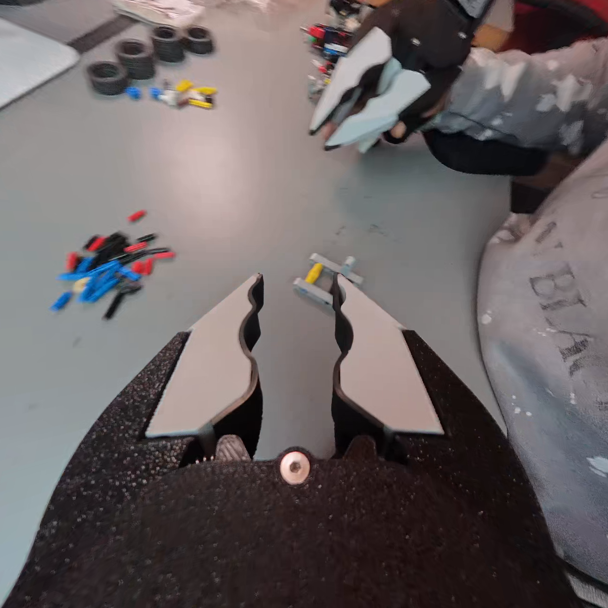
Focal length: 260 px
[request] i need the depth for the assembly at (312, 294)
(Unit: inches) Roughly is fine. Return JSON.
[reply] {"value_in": 9}
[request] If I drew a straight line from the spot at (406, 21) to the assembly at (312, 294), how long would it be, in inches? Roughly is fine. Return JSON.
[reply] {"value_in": 10}
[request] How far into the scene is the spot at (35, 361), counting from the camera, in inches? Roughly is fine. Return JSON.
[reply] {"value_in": 7}
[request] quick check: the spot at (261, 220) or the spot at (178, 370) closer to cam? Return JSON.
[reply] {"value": "spot at (178, 370)"}
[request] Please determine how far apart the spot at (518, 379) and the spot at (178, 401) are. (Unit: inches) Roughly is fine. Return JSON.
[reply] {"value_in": 10}
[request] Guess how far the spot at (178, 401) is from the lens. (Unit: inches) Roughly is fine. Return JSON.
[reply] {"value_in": 3}
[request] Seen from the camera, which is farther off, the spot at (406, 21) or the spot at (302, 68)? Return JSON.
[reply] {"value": "spot at (302, 68)"}
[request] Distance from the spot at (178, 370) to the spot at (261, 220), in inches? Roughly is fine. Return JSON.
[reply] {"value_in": 8}
